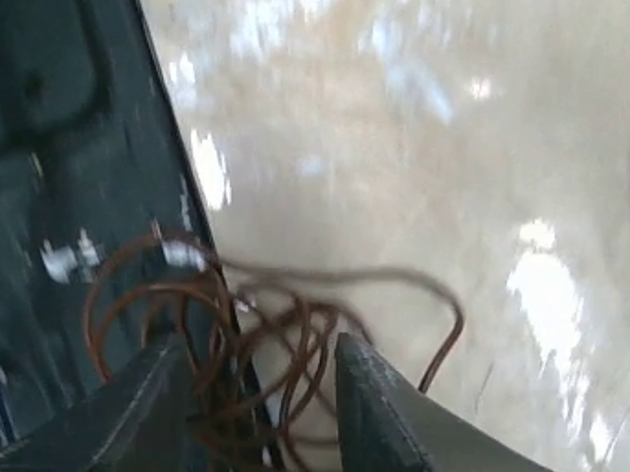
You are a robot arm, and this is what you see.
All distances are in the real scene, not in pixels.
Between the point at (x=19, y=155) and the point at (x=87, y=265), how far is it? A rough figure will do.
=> 0.03 meters
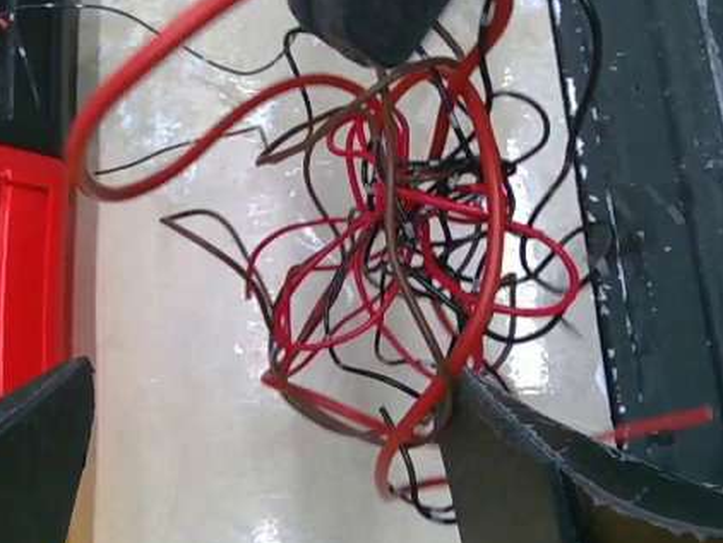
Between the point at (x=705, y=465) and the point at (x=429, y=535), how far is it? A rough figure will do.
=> 0.11 meters
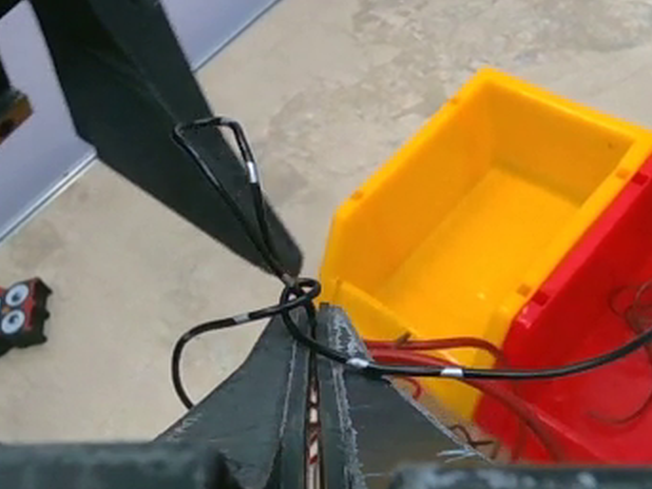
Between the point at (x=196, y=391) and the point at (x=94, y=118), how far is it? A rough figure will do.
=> 0.31 meters
